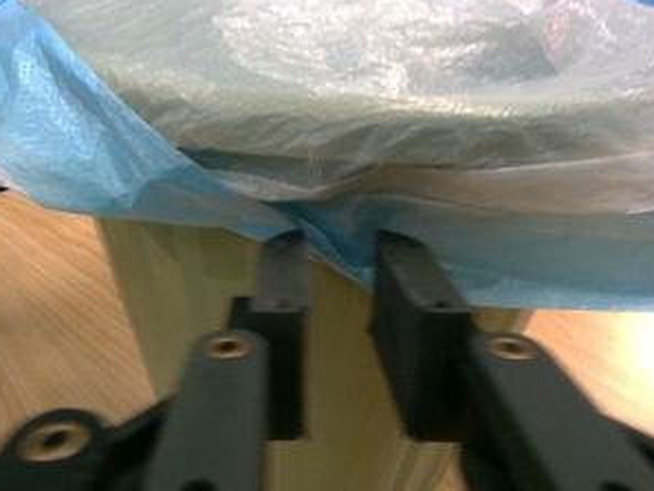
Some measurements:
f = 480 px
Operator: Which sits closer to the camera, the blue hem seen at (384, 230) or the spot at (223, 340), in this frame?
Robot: the spot at (223, 340)
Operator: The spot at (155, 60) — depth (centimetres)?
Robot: roughly 9.4 centimetres
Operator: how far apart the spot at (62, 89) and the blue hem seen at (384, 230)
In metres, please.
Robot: roughly 0.070 metres
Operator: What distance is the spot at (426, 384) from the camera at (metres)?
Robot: roughly 0.077 metres
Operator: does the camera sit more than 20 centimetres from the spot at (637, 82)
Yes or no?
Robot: no
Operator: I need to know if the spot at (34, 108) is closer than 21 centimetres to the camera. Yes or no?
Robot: yes
